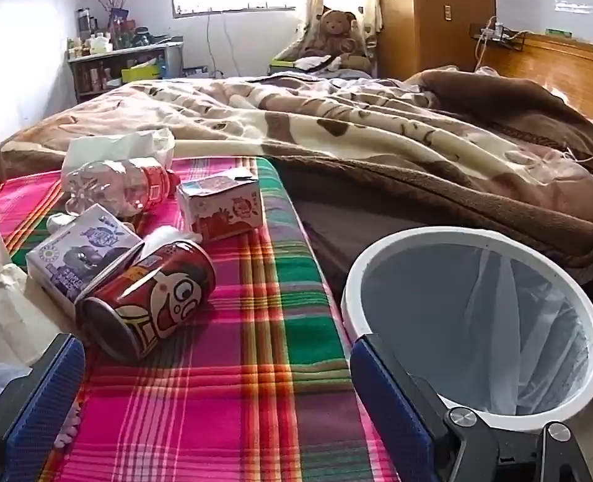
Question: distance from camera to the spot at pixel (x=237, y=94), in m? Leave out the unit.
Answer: 1.243

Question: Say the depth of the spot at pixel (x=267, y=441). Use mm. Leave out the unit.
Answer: 179

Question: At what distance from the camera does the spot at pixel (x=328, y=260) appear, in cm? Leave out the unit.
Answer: 62.0

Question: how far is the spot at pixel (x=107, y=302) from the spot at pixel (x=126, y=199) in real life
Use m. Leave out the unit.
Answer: 0.161

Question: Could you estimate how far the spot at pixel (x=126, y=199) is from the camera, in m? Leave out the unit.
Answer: 0.329

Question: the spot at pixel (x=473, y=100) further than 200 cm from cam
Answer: Nope.

